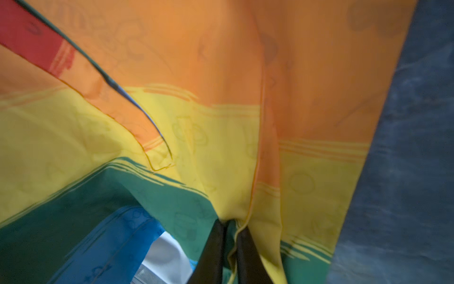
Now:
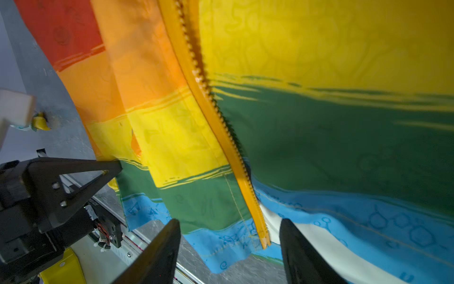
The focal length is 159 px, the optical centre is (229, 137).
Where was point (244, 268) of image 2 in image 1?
out of view
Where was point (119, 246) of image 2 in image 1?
out of view
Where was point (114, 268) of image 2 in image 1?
out of view
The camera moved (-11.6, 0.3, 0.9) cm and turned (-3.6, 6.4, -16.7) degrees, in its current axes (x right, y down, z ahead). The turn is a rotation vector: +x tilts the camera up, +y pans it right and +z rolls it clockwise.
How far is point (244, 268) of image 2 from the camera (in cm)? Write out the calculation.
Match in image 1: out of view, so can't triangulate
Depth ≈ 17.9 cm
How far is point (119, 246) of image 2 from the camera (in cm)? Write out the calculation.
Match in image 1: out of view, so can't triangulate
Depth ≈ 33.8 cm
